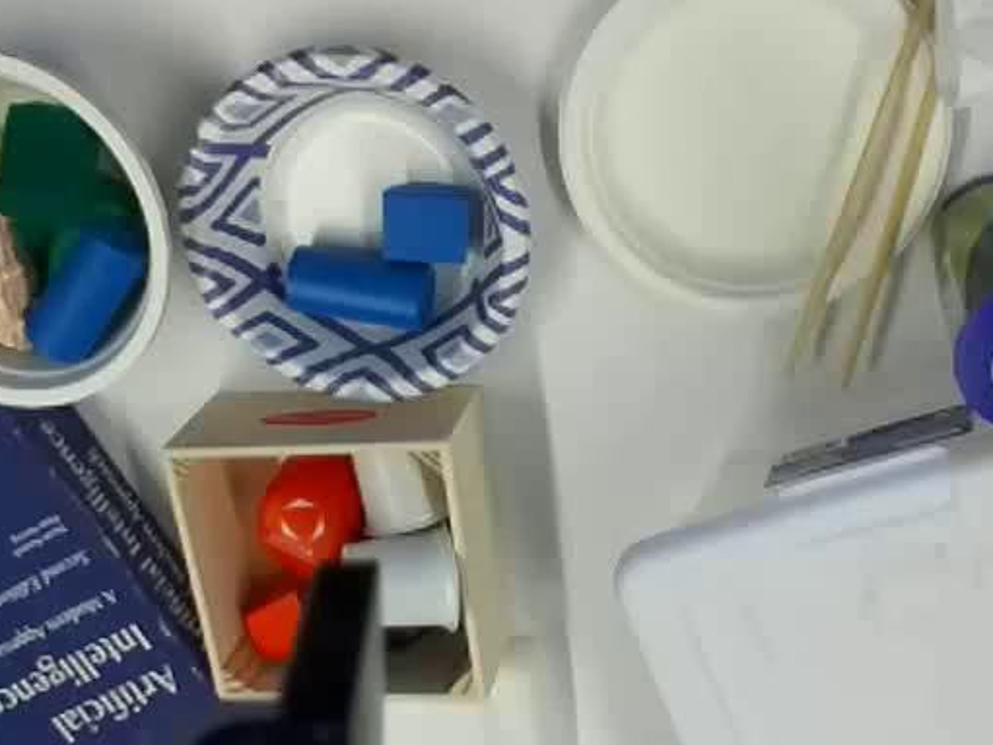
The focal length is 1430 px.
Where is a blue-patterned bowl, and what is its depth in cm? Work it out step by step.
Location: (368, 364)
Endpoints: (214, 107), (502, 335)
Span in pixels = √((502 - 214)² + (335 - 107)²) = 367 px
Physical span ≈ 15.1 cm
Depth = focal length × physical span / span in pixels = 1430 × 15.1 / 367 = 58.8 cm
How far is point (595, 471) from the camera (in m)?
0.657
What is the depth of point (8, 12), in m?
0.618
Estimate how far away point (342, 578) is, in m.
0.146
